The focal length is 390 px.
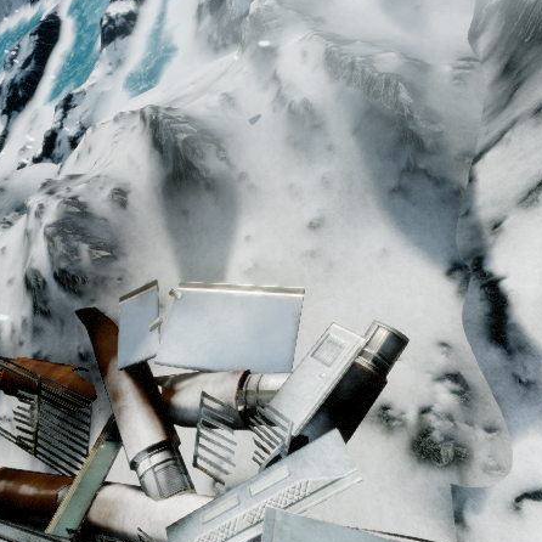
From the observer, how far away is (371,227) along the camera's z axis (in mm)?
2326

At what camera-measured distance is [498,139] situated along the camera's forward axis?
86.4 inches

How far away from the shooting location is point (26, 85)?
7271mm

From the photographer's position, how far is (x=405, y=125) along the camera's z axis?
7.61 ft

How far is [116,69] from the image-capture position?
19.6 ft

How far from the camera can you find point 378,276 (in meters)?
2.20

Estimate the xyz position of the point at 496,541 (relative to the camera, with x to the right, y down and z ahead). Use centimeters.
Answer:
(80, 98, 148)

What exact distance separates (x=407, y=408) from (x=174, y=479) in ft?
3.93

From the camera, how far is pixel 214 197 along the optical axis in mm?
2876

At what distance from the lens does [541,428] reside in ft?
5.16

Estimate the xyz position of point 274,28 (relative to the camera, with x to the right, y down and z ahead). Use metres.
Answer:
(0.00, -1.83, 3.04)

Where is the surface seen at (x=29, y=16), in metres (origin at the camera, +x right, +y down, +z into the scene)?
(-6.11, -6.41, 9.39)

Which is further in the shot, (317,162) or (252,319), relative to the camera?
(317,162)

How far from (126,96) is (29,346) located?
444 centimetres

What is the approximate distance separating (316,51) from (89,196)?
6.78 feet

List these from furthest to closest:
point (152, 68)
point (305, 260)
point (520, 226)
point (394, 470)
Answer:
point (152, 68), point (305, 260), point (520, 226), point (394, 470)

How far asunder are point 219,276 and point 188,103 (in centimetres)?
189

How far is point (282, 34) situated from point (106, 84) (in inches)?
162

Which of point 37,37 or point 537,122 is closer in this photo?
point 537,122

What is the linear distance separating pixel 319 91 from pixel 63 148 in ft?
15.3

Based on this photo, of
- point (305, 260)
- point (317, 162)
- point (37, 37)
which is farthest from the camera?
point (37, 37)

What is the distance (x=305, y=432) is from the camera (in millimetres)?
1646

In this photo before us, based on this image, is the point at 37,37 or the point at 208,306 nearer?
the point at 208,306
